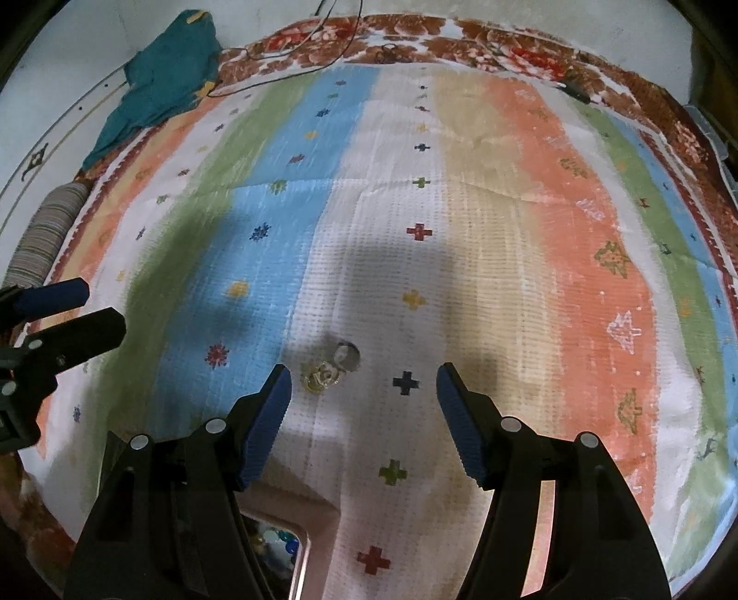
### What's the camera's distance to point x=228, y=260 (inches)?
9.1 in

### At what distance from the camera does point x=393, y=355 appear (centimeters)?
17.9 cm

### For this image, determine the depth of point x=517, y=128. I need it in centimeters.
28.9 cm

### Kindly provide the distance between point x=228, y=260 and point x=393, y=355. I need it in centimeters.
16.7 cm

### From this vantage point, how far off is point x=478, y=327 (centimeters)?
18.1 cm

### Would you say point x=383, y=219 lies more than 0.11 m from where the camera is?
Yep

